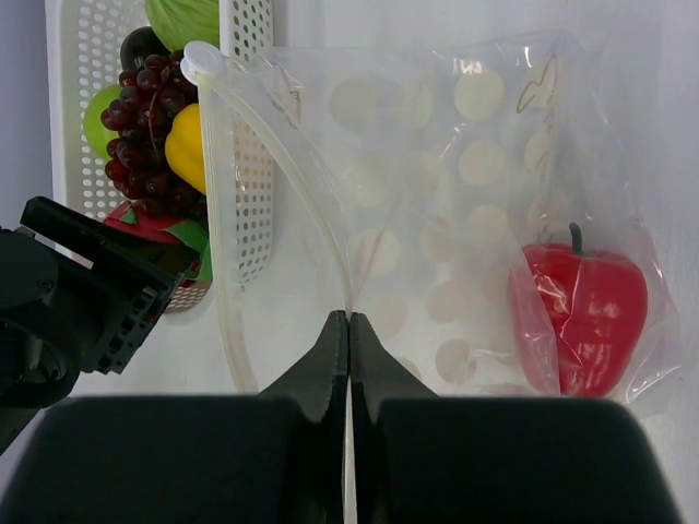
From the viewpoint of this photo, the point at (670,131) is 0.255 metres away.
The image puts the point at (429,356) at a depth of 0.330 metres.
The camera's distance to the point at (106,126) comes out to 0.373 metres.
Of the point at (119,444) and the point at (470,357), the shallower in depth is the point at (119,444).
The point at (525,284) sits 0.257 metres from the camera.
In this image, the depth of the point at (524,24) is roughly 0.291 metres.
